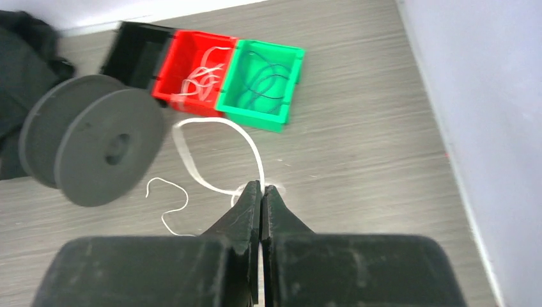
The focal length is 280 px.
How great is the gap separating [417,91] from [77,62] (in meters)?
0.720

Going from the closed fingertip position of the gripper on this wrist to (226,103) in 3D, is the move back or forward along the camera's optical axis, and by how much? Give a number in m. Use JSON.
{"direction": "forward", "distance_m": 0.332}

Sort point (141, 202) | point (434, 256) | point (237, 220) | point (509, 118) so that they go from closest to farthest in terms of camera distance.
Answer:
point (434, 256) → point (237, 220) → point (509, 118) → point (141, 202)

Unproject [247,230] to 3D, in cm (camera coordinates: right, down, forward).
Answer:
(-0.6, 2.2, 8.4)

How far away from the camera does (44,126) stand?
36.9cm

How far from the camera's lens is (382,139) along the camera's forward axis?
508 millimetres

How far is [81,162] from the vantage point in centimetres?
37.3

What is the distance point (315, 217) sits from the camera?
481 mm

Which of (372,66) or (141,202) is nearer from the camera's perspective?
(141,202)

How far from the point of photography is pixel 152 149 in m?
0.514

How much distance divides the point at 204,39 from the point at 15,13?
40.0cm

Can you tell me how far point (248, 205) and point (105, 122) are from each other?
1.171 ft

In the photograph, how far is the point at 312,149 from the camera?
0.513m

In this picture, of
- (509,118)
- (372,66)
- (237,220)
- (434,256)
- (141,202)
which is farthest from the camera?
(372,66)

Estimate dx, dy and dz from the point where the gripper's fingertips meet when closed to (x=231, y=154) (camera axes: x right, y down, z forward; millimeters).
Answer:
(-66, -23, 374)

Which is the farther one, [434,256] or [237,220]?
[237,220]

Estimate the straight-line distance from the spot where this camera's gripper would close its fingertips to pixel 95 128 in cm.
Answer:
32.5

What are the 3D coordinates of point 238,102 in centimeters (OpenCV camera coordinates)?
(-5.6, -10.7, 54.0)

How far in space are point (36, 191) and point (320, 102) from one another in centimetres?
58.2

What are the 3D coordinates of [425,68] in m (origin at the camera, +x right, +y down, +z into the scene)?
(0.310, -0.173, 0.536)

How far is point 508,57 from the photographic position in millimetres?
375

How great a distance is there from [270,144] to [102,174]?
282 mm

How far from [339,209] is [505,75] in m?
0.310

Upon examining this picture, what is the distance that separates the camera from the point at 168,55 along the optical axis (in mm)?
501

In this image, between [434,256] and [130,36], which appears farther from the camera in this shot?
[130,36]

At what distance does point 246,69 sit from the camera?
54.4 cm

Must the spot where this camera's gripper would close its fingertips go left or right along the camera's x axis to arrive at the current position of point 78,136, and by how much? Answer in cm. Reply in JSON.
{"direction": "left", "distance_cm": 24.0}
